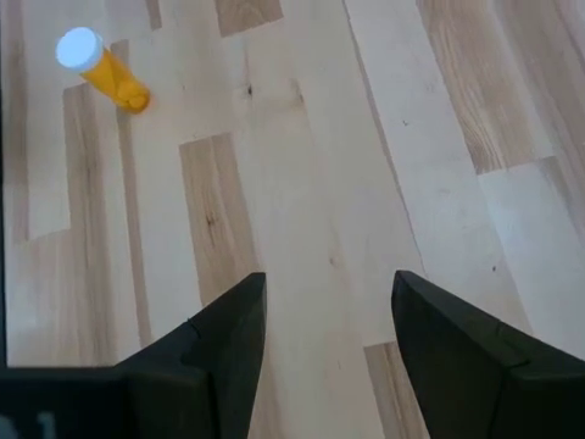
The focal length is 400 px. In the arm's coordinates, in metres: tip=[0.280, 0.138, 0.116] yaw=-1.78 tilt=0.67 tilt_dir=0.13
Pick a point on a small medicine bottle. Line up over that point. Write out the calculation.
Small medicine bottle: at (84, 55)
Spot straight below the gripper: (367, 310)
Offset right in the picture ≈ -0.147 m
Offset up in the picture ≈ 0.139 m
Picture right, in the arm's axes = (cos(yaw), sin(yaw)) = (cos(-1.78), sin(-1.78)) = (-0.208, -0.978)
Picture up, in the arm's axes = (-sin(yaw), cos(yaw)) = (0.978, -0.208)
Move = offset right · picture right + offset up · picture up = -0.147 · (-0.208, -0.978) + 0.139 · (0.978, -0.208) = (0.167, 0.115) m
Goal = tip + move = (0.280, 0.138) + (0.167, 0.115) = (0.447, 0.253) m
Distance to move = √(0.167² + 0.115²) = 0.203 m
Lined up already (within 0.02 m)? 0.203 ≥ 0.02, so no
